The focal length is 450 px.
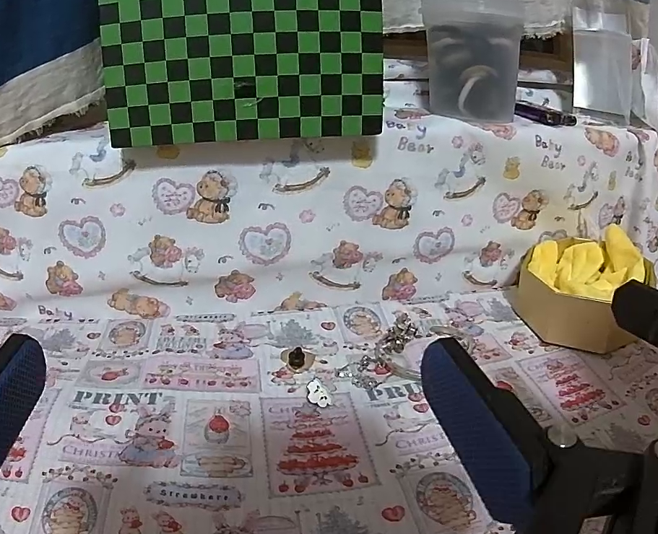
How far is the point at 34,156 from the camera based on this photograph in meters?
0.253

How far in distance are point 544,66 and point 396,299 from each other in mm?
330

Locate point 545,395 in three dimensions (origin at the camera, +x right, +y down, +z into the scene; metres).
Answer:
(0.143, 0.085, 0.255)

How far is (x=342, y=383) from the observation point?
0.274m

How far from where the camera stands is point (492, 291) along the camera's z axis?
0.376m

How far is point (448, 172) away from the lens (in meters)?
0.325

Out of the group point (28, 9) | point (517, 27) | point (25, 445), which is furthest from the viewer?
point (517, 27)

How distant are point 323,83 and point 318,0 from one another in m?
0.052

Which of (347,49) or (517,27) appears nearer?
(347,49)

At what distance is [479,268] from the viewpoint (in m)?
0.372

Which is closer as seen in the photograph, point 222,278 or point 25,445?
point 25,445

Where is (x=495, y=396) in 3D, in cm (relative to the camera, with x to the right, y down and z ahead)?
(3.6, 2.8, 8.8)

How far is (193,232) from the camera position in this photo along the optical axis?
0.297 metres

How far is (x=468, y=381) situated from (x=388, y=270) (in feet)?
0.844

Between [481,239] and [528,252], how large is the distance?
60 millimetres

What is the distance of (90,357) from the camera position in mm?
270

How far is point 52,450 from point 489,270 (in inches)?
13.90

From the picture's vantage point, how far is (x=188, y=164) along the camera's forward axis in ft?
0.910

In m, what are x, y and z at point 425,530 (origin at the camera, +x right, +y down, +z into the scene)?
(0.050, 0.120, 0.174)

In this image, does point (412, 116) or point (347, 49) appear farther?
point (412, 116)

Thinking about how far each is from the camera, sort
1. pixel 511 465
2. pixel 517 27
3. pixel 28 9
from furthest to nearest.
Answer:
pixel 517 27 > pixel 28 9 > pixel 511 465

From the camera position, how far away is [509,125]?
328 mm

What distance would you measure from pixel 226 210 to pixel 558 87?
40.7 centimetres
